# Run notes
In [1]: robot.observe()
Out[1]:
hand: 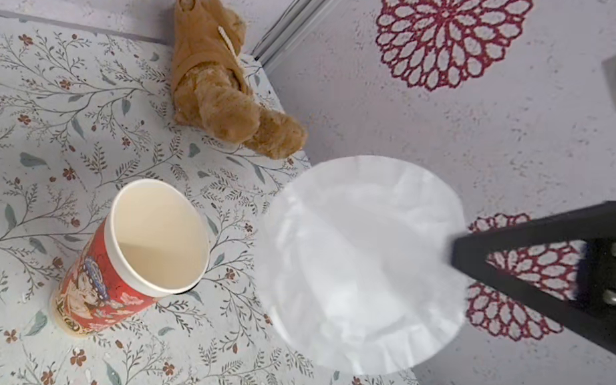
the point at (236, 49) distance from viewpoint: 0.72 metres
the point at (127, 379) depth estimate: 0.40 metres
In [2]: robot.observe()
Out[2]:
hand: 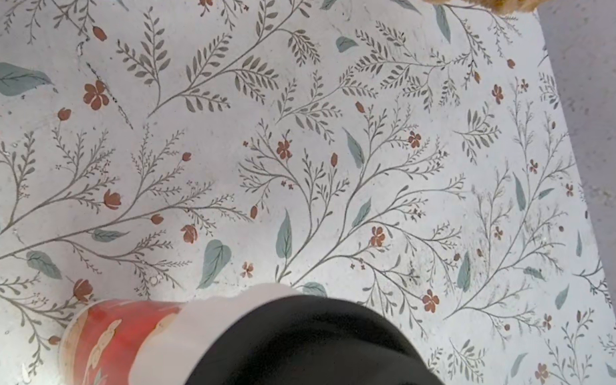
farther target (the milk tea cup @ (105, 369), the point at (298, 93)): The point at (298, 93)
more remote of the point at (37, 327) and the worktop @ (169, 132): The worktop @ (169, 132)
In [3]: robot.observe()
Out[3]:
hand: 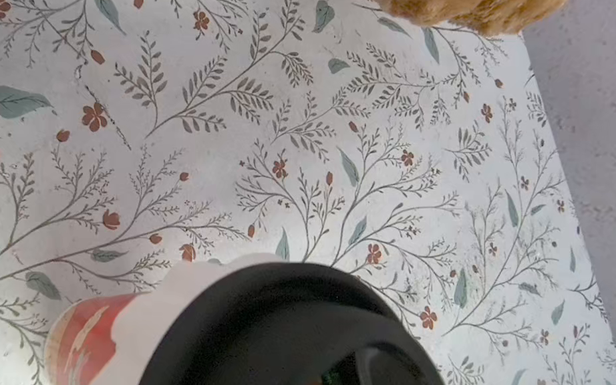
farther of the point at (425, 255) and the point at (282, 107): The point at (425, 255)
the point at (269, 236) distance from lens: 0.31 metres
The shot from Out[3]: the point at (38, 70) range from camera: 0.22 metres
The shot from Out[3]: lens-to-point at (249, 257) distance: 0.29 metres
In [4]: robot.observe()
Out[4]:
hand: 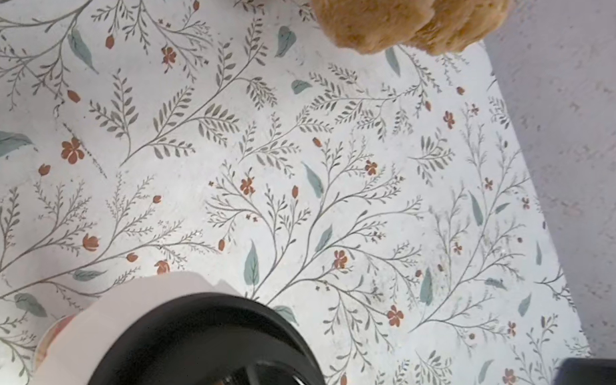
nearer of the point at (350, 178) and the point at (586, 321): The point at (350, 178)
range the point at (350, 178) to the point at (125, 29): 0.22 metres
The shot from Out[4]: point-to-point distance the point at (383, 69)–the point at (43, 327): 0.37 metres
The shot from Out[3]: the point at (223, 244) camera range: 0.28 metres
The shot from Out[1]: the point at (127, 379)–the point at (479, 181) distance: 0.60 metres
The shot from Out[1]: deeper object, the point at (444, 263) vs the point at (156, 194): The point at (156, 194)
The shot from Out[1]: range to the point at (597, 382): 0.72 metres
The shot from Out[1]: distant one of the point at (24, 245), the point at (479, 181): The point at (479, 181)
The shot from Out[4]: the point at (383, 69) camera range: 0.47 metres
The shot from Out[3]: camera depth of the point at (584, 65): 0.60 metres
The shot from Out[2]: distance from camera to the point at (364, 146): 0.37 metres
